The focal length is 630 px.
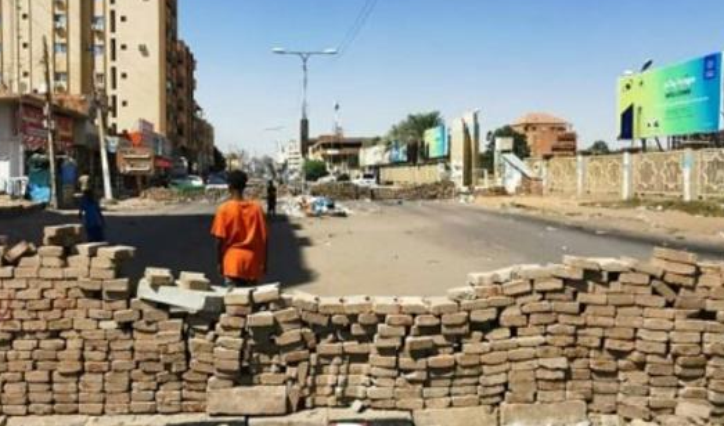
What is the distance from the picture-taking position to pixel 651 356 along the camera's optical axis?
4.86 metres

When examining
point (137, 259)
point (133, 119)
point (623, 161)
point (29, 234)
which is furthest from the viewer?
point (133, 119)

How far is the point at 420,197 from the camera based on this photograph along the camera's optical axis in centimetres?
4116

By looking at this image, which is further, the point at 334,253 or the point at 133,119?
the point at 133,119

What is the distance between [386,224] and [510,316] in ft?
52.5

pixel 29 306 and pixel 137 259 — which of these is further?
pixel 137 259

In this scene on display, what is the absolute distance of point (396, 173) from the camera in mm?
71859

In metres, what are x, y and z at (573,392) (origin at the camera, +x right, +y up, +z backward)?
(1.58, -1.34, -4.87)

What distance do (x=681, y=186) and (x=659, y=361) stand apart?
2278 cm

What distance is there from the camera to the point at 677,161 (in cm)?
2536

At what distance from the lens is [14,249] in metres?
4.69

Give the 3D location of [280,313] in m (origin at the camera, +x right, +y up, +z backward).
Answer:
(-0.61, -0.75, -4.70)

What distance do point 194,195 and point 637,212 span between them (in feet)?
82.7

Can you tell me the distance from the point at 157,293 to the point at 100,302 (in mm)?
440

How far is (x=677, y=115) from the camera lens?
28424 mm

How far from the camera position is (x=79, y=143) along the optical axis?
40.4 meters

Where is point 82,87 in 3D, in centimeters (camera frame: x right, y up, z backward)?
(-2954, 1322, -6488)

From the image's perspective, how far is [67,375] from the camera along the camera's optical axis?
183 inches

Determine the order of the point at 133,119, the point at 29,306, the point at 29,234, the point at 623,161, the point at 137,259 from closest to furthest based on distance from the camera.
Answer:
the point at 29,306, the point at 137,259, the point at 29,234, the point at 623,161, the point at 133,119

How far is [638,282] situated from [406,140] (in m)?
74.6

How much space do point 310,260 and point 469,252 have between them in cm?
333

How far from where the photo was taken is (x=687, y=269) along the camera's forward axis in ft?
16.0

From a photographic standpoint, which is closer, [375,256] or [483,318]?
[483,318]
